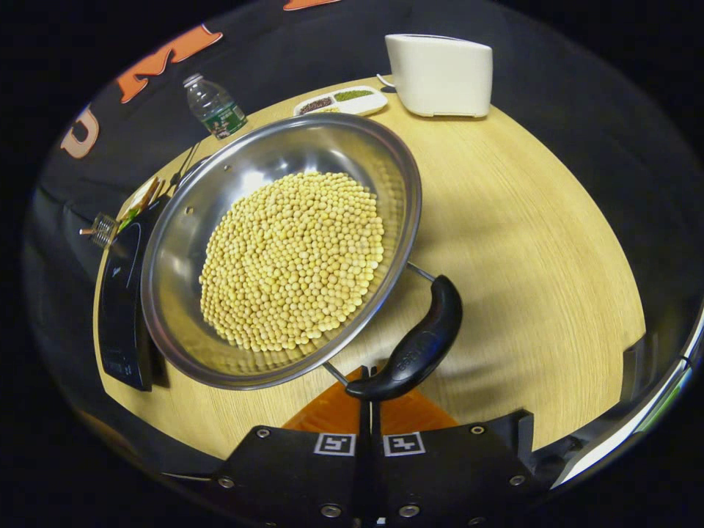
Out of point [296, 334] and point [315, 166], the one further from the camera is point [315, 166].
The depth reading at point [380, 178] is 17.1 cm.
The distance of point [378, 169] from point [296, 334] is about 15.4 cm.
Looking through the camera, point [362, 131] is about 16.3 cm away.
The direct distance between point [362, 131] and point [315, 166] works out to 6.8 cm.
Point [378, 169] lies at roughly 17.0 cm from the camera.
